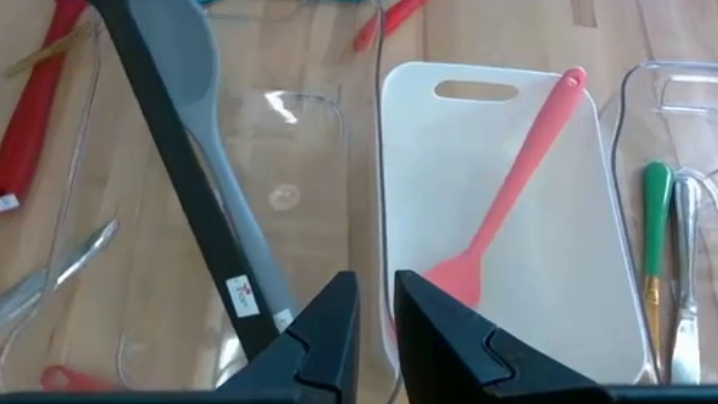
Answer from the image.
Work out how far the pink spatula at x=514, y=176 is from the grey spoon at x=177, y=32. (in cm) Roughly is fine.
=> 23 cm
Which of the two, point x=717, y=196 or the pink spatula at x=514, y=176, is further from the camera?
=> point x=717, y=196
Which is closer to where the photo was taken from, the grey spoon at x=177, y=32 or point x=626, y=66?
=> the grey spoon at x=177, y=32
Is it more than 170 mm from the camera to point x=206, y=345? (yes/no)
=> yes
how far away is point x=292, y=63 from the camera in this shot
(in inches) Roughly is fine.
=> 15 in
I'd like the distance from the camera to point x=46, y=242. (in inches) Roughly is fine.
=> 12 in
